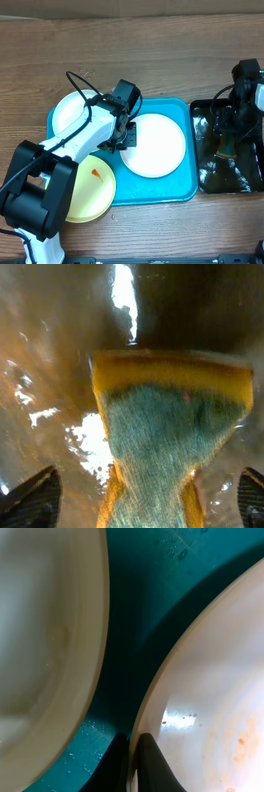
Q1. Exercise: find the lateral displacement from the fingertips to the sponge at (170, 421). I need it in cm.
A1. Right 0.7 centimeters.

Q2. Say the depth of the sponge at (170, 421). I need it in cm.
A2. About 7.9 centimeters.

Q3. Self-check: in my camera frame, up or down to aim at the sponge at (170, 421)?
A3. Up.

